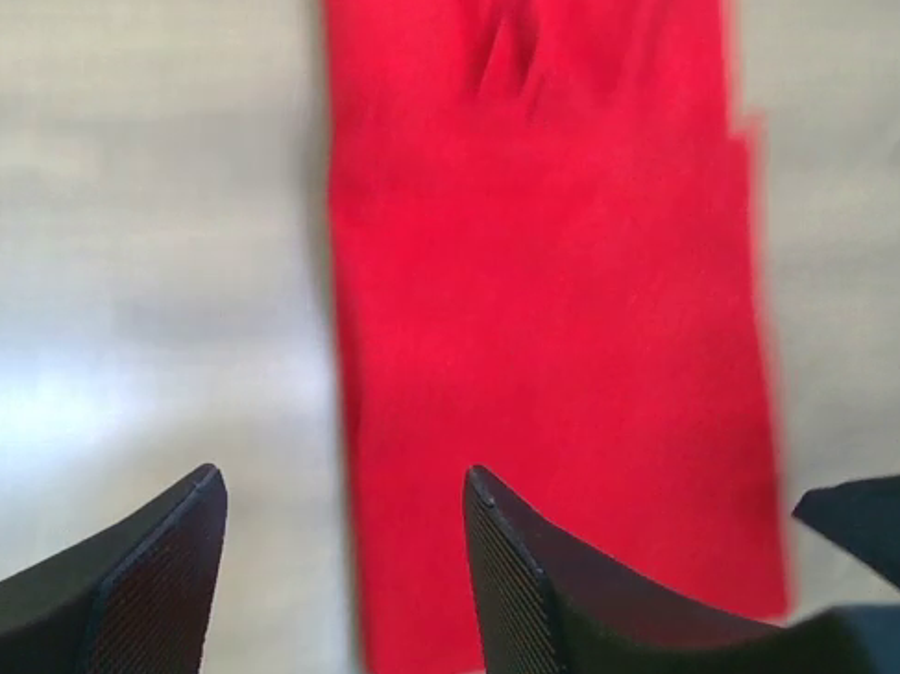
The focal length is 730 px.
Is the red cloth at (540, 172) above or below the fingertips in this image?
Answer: above
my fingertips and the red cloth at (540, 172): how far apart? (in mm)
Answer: 211
